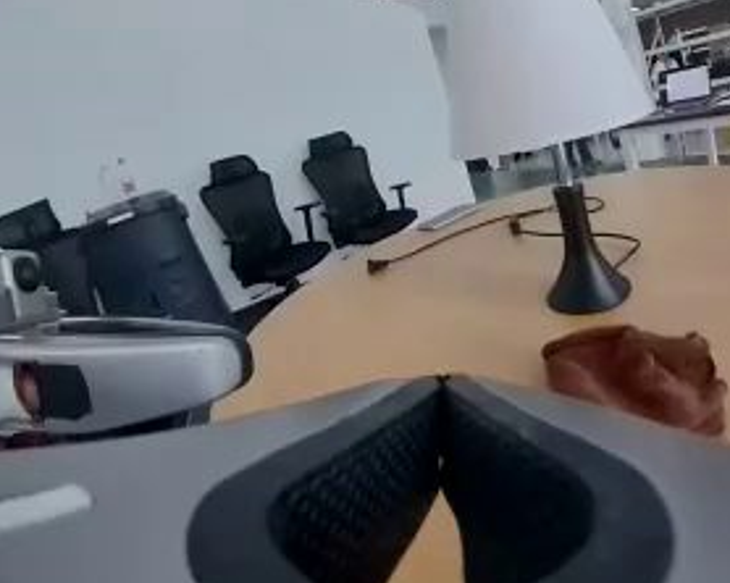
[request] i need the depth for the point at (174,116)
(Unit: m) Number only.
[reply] 2.2
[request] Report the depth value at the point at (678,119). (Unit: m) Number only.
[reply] 1.2
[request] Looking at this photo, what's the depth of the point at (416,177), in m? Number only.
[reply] 3.0
